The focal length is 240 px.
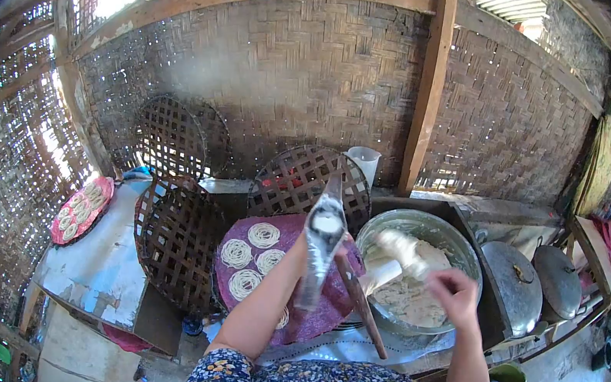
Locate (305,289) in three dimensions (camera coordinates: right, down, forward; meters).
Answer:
(0.000, 0.116, 0.264)

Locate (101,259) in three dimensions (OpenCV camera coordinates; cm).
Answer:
(-57.0, 17.6, 45.4)

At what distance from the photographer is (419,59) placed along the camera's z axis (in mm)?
600

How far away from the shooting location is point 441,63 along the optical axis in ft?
1.705

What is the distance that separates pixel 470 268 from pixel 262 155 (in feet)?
2.742

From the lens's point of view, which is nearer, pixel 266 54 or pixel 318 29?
pixel 318 29

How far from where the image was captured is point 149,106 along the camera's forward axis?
0.760 metres

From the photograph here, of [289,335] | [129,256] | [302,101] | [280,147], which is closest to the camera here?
[289,335]

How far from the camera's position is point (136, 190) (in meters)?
0.714

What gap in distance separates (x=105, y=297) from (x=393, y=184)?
42.36 inches

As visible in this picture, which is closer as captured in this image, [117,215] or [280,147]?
[117,215]

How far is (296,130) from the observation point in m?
0.814

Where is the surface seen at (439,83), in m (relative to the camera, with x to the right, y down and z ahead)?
(0.387, -0.321, 0.559)

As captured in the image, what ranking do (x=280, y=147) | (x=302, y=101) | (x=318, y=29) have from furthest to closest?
(x=280, y=147)
(x=302, y=101)
(x=318, y=29)

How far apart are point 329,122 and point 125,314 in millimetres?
818

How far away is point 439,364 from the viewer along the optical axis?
460mm

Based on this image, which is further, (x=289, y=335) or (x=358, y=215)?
(x=358, y=215)

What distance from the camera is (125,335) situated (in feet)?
1.489

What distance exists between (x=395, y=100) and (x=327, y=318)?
0.676m

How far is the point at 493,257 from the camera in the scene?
65.8cm

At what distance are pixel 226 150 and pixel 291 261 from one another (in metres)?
0.641

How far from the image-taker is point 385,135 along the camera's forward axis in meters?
0.799

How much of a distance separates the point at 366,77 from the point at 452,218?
57.3cm
